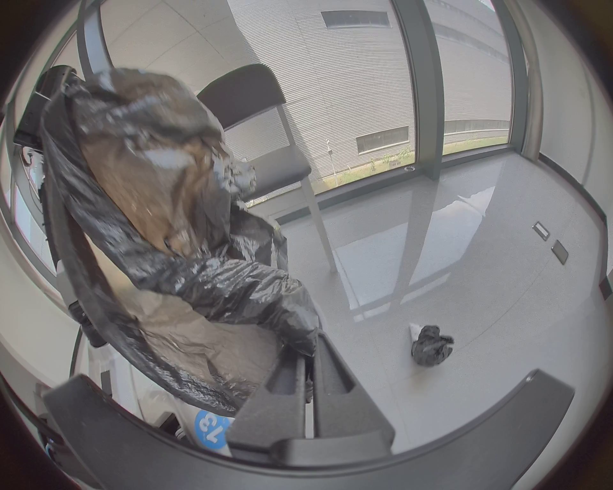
viewer distance to pixel x=336, y=253 (centimeters) = 74
viewer distance to pixel x=240, y=140 (centimeters) = 66
viewer distance to pixel x=368, y=286 (centimeters) = 59
viewer distance to pixel x=359, y=286 (centimeters) = 60
viewer distance to pixel x=253, y=124 (centimeters) = 63
